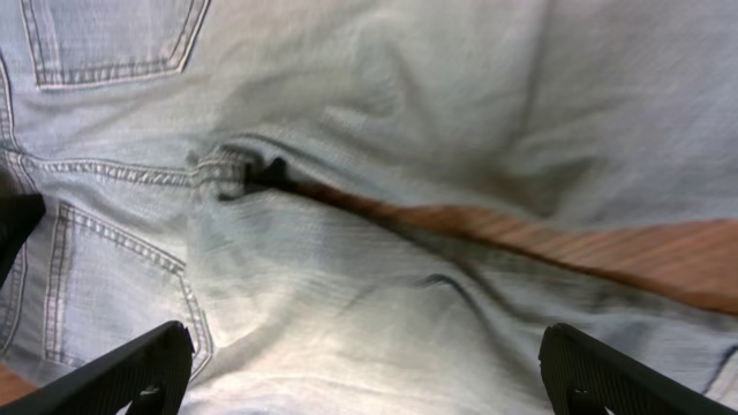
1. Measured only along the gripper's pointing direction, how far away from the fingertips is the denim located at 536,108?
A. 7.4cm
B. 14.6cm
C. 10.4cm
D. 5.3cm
C
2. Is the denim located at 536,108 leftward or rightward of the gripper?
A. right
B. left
A
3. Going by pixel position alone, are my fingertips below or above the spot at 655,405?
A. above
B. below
A
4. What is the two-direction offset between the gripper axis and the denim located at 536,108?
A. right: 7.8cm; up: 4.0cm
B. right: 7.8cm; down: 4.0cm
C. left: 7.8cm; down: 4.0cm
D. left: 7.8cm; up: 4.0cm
A
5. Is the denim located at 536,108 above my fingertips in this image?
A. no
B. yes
B
